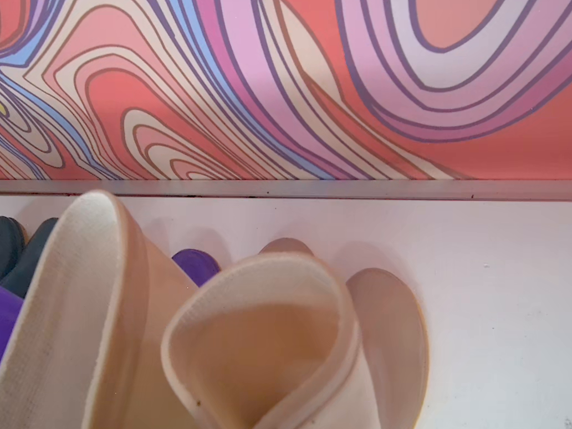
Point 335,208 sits 41.8 centimetres from the camera.
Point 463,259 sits 37.2 centimetres from the camera.
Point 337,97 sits 36.4 centimetres from the camera.
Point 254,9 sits 30.3 centimetres from the camera.
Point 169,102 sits 38.9 centimetres from the camera.
